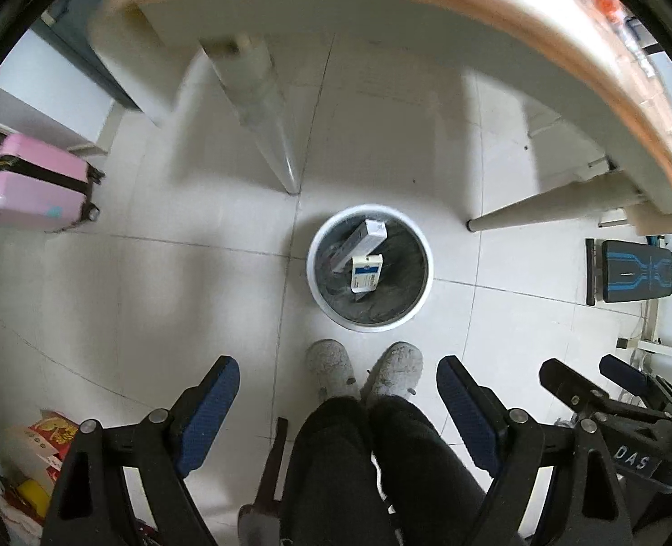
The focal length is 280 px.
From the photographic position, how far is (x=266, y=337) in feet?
2.46

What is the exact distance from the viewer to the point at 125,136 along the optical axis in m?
0.72

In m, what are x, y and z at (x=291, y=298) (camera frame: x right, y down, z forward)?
(-0.122, 0.069, 0.756)

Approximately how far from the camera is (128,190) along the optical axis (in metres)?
0.73

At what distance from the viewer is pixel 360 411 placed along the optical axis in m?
0.60

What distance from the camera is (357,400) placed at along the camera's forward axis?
0.67m

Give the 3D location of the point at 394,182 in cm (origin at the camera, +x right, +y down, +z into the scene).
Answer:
(17.2, -26.8, 77.5)

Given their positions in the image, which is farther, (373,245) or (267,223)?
(267,223)

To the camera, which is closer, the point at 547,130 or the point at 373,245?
the point at 373,245

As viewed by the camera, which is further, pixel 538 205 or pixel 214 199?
pixel 214 199

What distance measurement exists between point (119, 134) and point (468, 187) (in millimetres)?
1292

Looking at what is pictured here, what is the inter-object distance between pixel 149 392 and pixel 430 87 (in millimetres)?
1448

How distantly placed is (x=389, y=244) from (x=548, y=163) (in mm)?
883

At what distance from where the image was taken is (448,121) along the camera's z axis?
2.590 feet

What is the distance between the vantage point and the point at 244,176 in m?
0.75

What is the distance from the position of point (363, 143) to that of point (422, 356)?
656 mm

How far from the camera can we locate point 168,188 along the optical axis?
28.93 inches

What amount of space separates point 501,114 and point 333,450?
3.955ft

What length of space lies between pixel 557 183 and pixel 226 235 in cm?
126.2

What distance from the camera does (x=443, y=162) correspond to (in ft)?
2.58

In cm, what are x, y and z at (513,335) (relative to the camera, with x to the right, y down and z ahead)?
(62.4, 21.4, 81.1)
